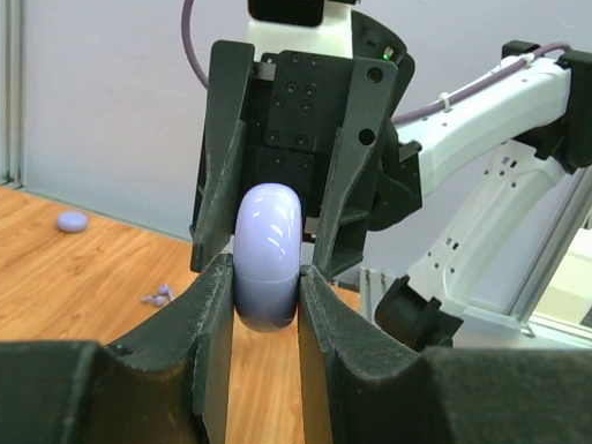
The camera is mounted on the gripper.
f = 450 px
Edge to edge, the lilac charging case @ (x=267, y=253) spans 1.9 centimeters.
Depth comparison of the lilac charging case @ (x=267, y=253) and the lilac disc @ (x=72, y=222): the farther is the lilac disc.
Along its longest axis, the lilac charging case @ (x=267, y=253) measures 4.6 centimeters.
